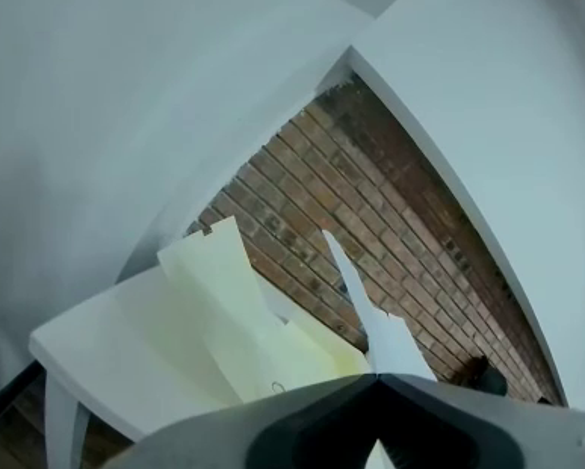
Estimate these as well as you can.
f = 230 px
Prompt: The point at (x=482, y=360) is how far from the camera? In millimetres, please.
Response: 731 mm or so.

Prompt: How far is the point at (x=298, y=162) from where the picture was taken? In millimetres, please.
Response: Its depth is about 713 mm.

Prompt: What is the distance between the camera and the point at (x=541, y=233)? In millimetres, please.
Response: Roughly 556 mm.

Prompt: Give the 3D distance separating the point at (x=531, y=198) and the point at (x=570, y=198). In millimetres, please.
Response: Around 321 mm, point to point.

